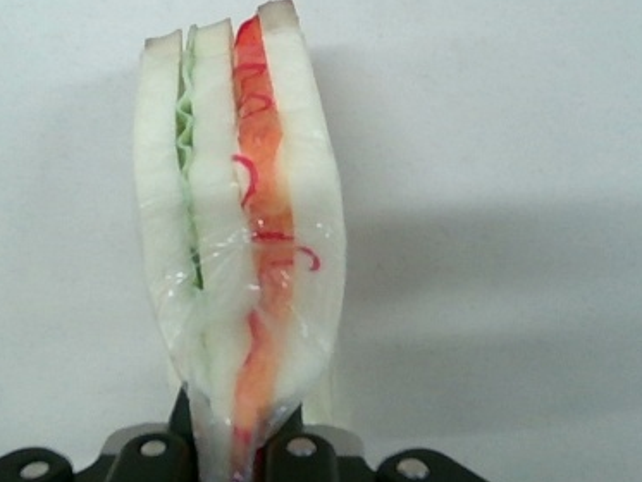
distance the surface at (482,210) to the surface at (9,329): 0.188 meters.
the surface at (438,260) distance from viewpoint: 0.260 meters.
the surface at (169,61) distance from lens: 0.172 meters.
the surface at (234,339) observed depth: 0.146 meters.
the surface at (9,329) observed depth: 0.258 meters.
